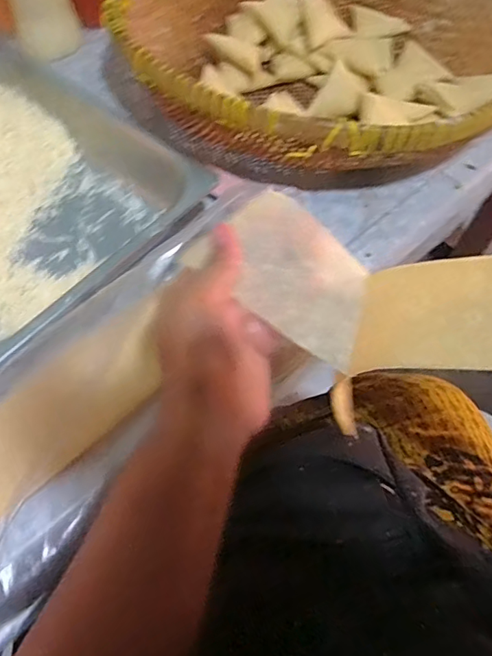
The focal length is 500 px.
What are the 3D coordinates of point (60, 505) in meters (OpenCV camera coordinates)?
(-0.125, 0.119, 0.341)

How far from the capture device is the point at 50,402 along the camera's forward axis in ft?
1.161

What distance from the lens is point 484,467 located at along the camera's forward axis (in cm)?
53.8

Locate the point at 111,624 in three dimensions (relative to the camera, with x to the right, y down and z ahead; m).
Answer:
(-0.067, 0.145, 0.254)

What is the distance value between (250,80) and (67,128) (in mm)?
210

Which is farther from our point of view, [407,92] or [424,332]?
[407,92]

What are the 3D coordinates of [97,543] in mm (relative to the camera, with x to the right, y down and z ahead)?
(-76, 109, 260)

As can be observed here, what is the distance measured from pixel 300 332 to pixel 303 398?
0.155 m

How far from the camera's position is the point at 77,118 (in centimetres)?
49.1

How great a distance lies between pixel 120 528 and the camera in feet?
0.854

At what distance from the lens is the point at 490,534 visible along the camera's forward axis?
1.595ft

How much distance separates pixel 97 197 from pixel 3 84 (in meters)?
0.163

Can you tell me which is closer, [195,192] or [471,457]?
[195,192]

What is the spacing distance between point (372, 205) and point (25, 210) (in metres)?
0.332

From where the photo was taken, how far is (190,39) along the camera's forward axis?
58.4 centimetres

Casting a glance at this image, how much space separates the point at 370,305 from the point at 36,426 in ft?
0.790

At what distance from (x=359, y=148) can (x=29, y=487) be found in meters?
0.351

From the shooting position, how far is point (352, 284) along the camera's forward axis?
322mm

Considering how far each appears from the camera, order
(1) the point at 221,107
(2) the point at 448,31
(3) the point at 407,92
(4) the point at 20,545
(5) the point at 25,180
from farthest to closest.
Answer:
(2) the point at 448,31 > (3) the point at 407,92 > (5) the point at 25,180 > (1) the point at 221,107 > (4) the point at 20,545

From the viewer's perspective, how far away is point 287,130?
1.309 ft

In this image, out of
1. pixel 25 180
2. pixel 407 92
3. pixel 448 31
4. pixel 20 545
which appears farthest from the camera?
pixel 448 31

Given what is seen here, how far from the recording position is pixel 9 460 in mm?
341

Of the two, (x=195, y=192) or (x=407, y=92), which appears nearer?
(x=195, y=192)
